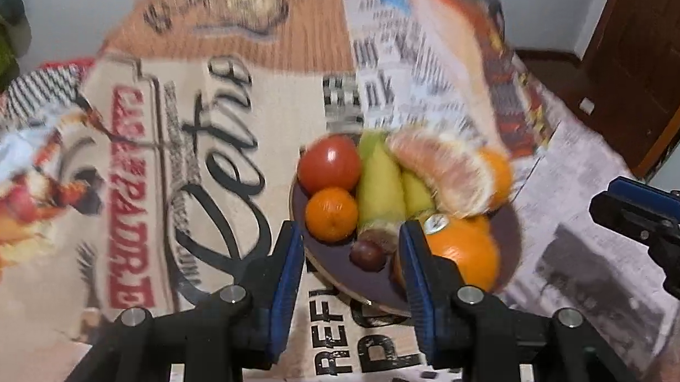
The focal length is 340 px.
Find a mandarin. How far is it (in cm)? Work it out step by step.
Position in the image: (331, 213)
Edges: (331, 186), (331, 244)
Size in pixels = 244 - 186 = 58 px
Real size ≈ 4.0 cm
Depth = focal length × real size / size in pixels = 340 × 4.0 / 58 = 23.4 cm
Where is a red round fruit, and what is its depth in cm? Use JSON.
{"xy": [328, 164], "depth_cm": 24.4}
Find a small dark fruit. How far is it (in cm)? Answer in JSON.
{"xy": [369, 255], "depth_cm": 21.7}
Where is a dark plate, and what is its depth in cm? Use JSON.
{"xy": [333, 274], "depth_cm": 20.4}
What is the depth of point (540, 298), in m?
0.226
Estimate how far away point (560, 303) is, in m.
0.222
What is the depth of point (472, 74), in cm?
41.9
